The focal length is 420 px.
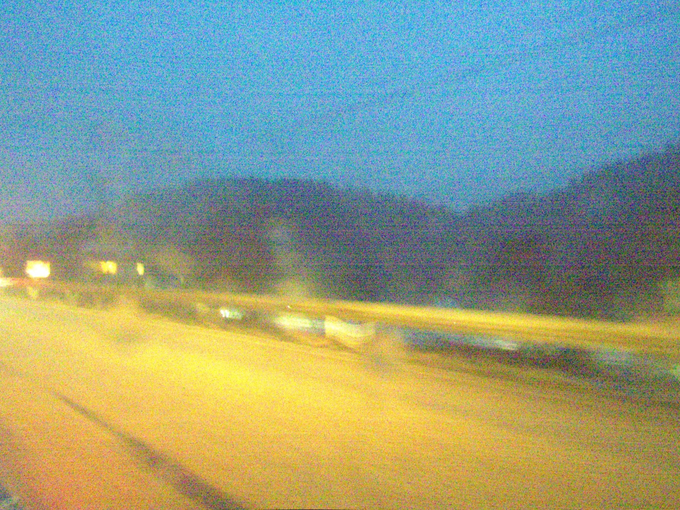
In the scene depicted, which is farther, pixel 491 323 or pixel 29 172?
pixel 29 172

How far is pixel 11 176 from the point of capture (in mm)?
16130

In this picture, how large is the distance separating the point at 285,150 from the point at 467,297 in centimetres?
487

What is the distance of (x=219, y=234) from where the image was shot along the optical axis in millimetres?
35826

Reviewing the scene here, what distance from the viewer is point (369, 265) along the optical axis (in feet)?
170

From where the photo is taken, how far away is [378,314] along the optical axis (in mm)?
7056

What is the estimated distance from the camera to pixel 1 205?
1604 cm

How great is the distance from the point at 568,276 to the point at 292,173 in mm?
21538

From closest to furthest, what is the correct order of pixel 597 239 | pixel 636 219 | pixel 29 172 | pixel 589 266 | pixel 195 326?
1. pixel 29 172
2. pixel 636 219
3. pixel 589 266
4. pixel 597 239
5. pixel 195 326

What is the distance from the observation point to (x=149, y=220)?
3201mm

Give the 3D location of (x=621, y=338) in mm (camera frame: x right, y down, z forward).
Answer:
(3204, 934, 5102)

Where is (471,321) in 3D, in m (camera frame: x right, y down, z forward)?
(1.87, 0.92, 6.21)

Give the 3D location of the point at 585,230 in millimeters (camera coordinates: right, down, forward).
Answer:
(12862, -1250, 23281)

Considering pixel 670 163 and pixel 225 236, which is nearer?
pixel 670 163

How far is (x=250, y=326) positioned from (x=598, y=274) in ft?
68.5

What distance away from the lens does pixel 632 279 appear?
2039cm

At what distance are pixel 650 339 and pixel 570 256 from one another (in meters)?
18.8

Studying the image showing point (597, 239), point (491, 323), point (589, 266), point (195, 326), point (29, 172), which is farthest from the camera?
point (195, 326)

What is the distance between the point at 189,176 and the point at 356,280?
48.9 metres

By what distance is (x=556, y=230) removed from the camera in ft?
69.1

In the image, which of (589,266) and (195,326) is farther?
(195,326)

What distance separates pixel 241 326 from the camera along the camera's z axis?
1100 inches

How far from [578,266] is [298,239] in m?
23.0
